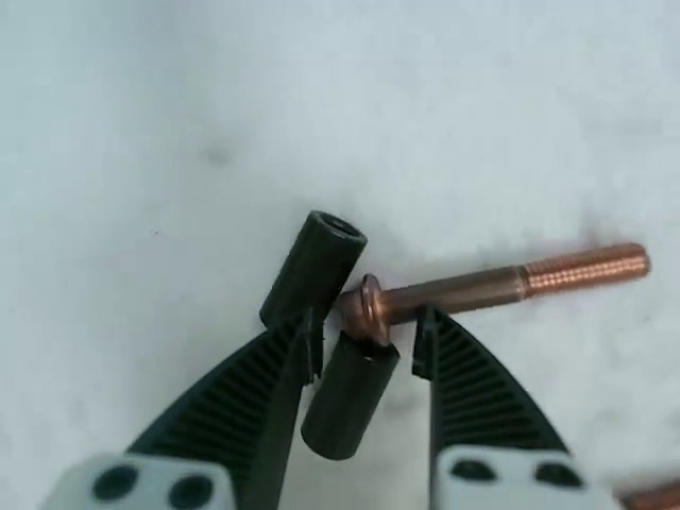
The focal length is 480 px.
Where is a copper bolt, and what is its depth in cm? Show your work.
Location: (494, 285)
Endpoints: (342, 320), (637, 244)
Apparent span = sqrt((637 - 342)**2 + (320 - 244)**2) = 305 px
True span ~ 7.9 cm
Depth = focal length * true span / apparent span = 480 * 7.9 / 305 = 12.4 cm
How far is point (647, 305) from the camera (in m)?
0.12
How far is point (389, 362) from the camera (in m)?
0.14
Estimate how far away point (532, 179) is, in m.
0.12
